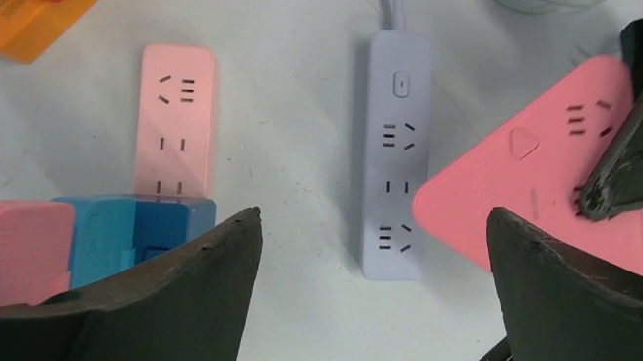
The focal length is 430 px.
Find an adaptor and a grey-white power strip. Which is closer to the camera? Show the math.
Adaptor: at (11, 21), depth ≈ 25.1 cm
Grey-white power strip: at (400, 94), depth ≈ 29.3 cm
Comparison: 25.1 < 29.3
Closer: adaptor
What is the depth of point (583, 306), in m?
0.080
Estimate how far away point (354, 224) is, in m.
0.314
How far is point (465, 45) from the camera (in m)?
0.332
